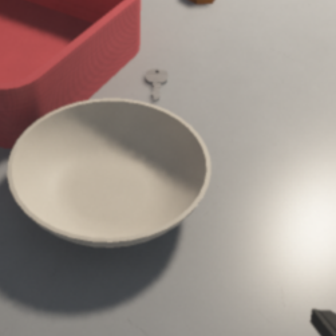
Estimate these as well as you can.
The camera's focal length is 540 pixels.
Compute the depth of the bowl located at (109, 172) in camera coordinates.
0.412 m.
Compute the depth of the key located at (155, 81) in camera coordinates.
0.497 m.
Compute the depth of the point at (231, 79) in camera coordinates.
0.509 m.
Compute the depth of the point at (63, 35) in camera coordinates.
0.544 m.
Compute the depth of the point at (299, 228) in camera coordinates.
0.388 m.
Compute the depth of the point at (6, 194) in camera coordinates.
0.395 m.
